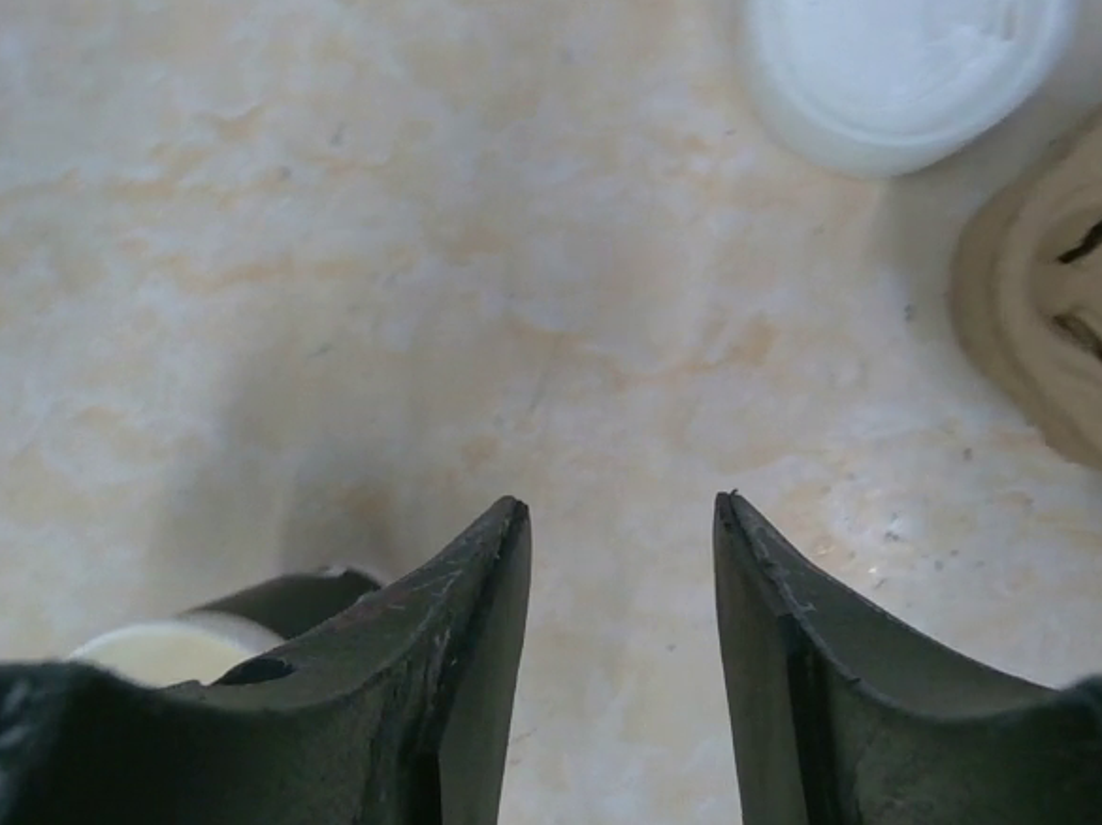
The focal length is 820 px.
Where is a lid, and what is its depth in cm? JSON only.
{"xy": [905, 38], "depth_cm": 24.7}
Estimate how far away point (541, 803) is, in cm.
32.2
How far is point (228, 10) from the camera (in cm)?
30.7
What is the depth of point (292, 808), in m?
0.052
